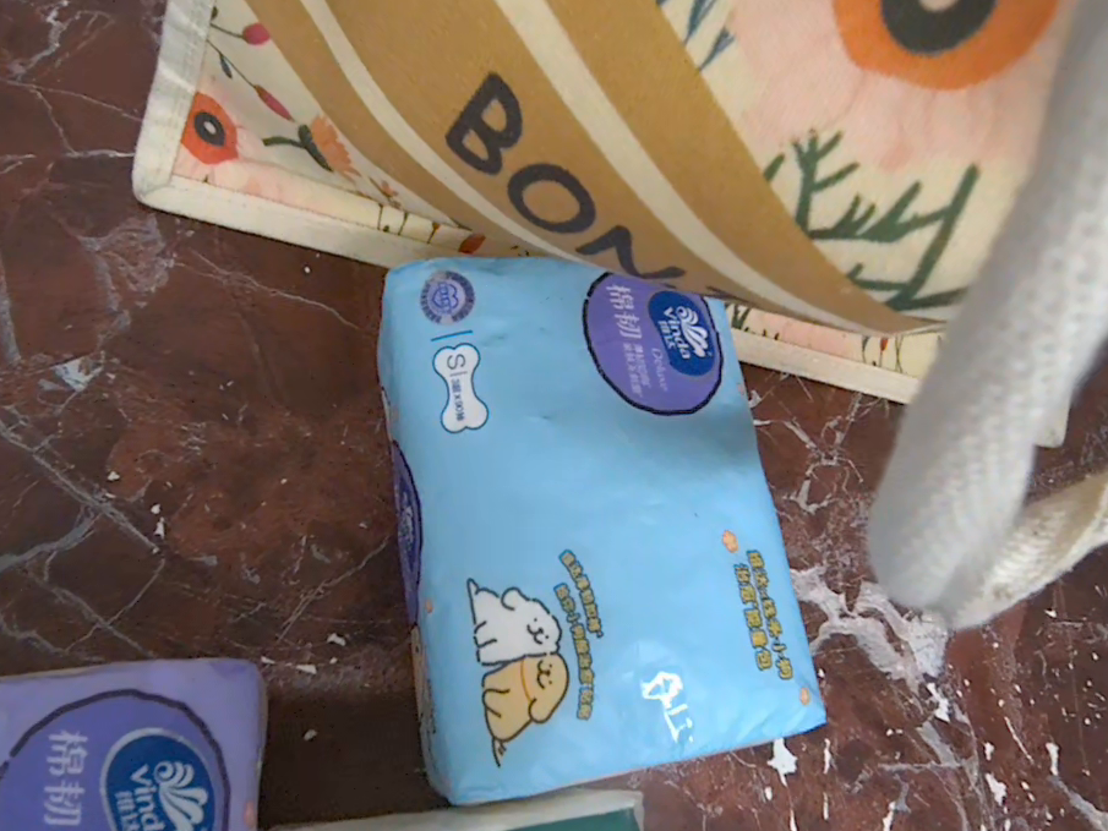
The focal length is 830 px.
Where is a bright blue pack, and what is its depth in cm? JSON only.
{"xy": [609, 644], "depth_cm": 20.3}
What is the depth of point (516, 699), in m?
0.196
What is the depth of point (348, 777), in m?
0.235
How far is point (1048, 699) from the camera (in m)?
0.301
